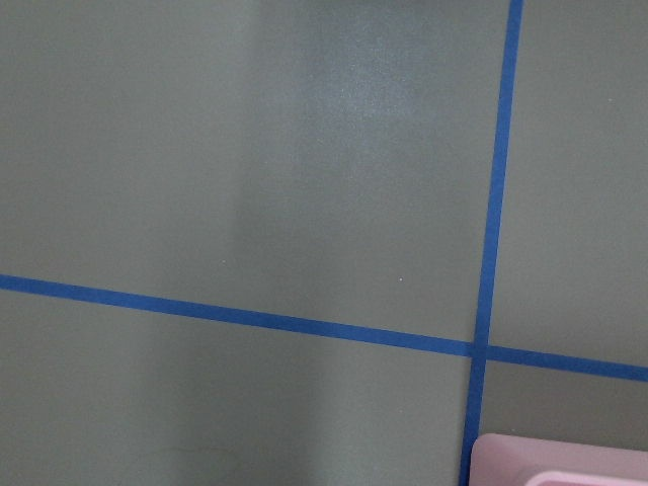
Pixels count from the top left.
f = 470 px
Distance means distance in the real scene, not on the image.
I'm wondering how far pixel (0, 208) is from pixel (520, 93). -> 38.5 cm
How far into the scene is pixel (598, 174), counting from the camera? -> 33.3 cm
Pixel (0, 208) — depth? -> 33.5 cm
What distance separates pixel (626, 135) from the camera? -> 33.6 cm
